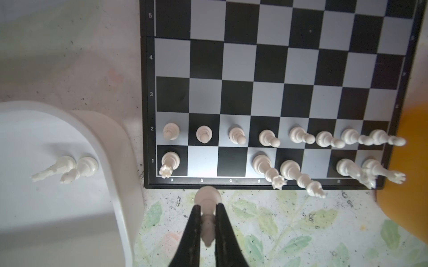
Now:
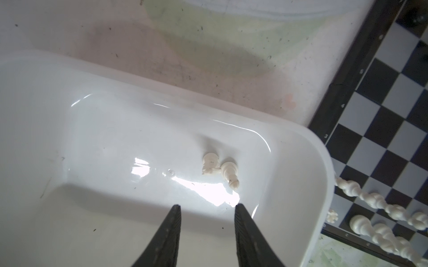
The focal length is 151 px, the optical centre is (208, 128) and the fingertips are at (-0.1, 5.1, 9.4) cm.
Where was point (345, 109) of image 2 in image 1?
[155, 60]
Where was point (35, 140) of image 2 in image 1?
out of view
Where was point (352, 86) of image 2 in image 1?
[151, 33]
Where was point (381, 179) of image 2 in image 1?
[233, 111]
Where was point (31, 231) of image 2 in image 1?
out of view
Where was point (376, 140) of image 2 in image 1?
[205, 76]
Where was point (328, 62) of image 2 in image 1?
[131, 21]
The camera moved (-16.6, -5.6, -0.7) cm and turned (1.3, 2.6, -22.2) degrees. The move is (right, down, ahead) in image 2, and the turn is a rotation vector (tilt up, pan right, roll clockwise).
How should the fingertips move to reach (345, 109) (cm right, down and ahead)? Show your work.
Same point in image 1: (155, 60)
Lens distortion: small
With the camera's turn undone = (155, 60) rotated by (-1.3, -2.6, 22.2) degrees = (177, 47)
Parallax in x = 177 − 345 = -168 px
Pixels from centre = 177 − 208 = -31 px
Depth = (focal length × move right − pixels from centre × move ahead) ÷ parallax = (151 × (-16.6) − (-31) × (-0.7)) ÷ (-168) = (-2506.6 − 21.7) ÷ (-168) = -2528.3 ÷ (-168) = 15.0 cm
Right of the camera = (x − centre x) × depth ÷ focal length = (345 − 208) × 15.0 ÷ 151 = 13.6 cm
Down from the camera = (y − centre y) × depth ÷ focal length = (109 − 128) × 15.0 ÷ 151 = -1.9 cm
Offset = (right, down, depth) − fingertips = (13.6, -1.9, 15.0) − (-0.1, 5.1, 9.4) = (13.7, -7.0, 5.6) cm
Would closing now pinch that exact spot? no
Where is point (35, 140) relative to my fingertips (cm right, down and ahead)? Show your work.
Same point in image 1: out of view, so can't triangulate
Estimated depth ≈ 13.0 cm
Right of the camera = (x − centre x) × depth ÷ focal length = (35 − 208) × 13.0 ÷ 151 = -14.9 cm
Down from the camera = (y − centre y) × depth ÷ focal length = (140 − 128) × 13.0 ÷ 151 = 1.0 cm
Offset = (right, down, depth) − fingertips = (-14.9, 1.0, 13.0) − (-0.1, 5.1, 9.4) = (-14.8, -4.1, 3.6) cm
Would closing now pinch that exact spot? no
